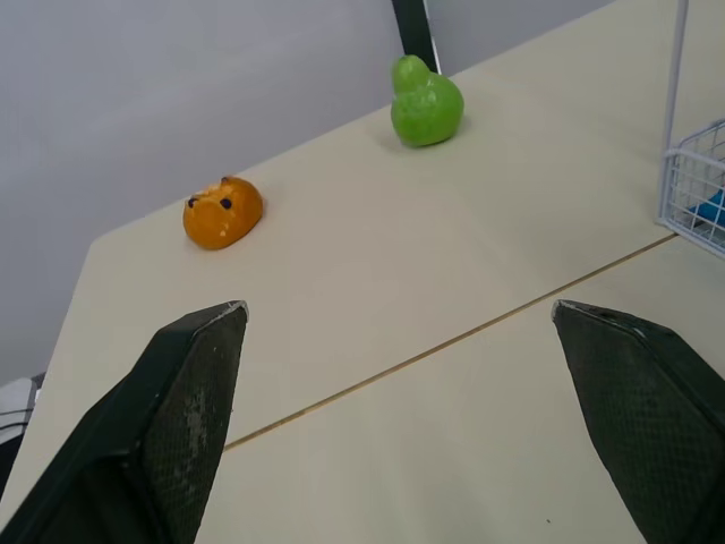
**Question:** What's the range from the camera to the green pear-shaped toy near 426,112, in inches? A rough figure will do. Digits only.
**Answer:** 17

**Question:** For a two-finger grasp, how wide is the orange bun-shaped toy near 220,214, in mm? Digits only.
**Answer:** 82

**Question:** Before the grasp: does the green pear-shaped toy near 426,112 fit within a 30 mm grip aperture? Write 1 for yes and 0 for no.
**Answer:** 0

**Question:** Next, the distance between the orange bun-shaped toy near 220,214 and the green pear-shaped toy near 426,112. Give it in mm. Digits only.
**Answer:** 227

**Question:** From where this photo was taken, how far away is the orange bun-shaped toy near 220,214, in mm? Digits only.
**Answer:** 437

